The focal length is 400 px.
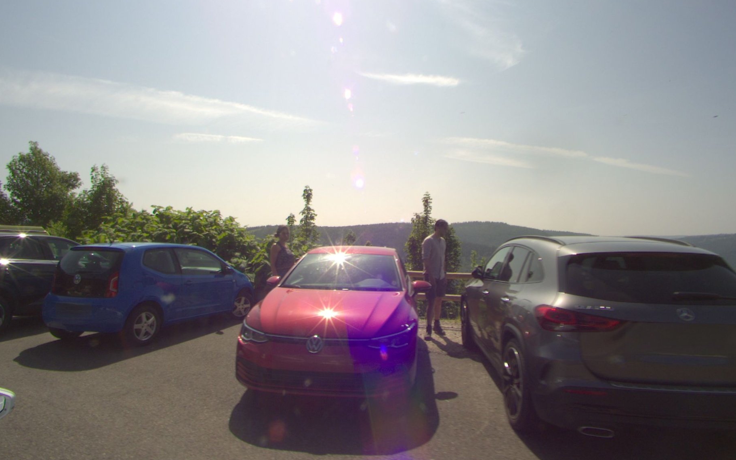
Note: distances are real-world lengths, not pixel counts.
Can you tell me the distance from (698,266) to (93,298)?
22.1 feet

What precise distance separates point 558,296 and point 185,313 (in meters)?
5.68

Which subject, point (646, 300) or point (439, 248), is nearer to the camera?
point (646, 300)

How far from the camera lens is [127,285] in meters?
5.54

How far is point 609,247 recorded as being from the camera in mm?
3071

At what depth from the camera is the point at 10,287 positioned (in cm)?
621

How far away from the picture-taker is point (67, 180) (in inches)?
1130

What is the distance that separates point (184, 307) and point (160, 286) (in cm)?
64

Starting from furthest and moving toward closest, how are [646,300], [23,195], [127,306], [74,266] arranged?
[23,195]
[74,266]
[127,306]
[646,300]

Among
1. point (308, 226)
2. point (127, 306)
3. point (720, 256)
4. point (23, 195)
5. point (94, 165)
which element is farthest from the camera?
point (23, 195)

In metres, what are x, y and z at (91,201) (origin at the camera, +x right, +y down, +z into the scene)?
(-12.76, -1.25, 18.26)

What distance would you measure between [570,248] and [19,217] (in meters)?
33.5

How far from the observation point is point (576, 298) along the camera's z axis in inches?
110

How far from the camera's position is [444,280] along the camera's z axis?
6672 mm

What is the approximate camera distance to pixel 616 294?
9.80ft

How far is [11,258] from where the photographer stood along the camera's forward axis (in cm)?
638

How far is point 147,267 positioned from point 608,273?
5.83 meters

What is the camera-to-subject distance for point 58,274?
5.83m

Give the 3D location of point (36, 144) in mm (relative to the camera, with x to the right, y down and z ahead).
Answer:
(-24135, -5978, 28864)

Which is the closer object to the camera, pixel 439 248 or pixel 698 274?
pixel 698 274

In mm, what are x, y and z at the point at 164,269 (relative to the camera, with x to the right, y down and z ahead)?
(-3338, 614, 6467)

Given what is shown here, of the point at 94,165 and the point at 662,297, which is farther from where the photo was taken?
the point at 94,165

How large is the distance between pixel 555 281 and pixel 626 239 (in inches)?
38.6
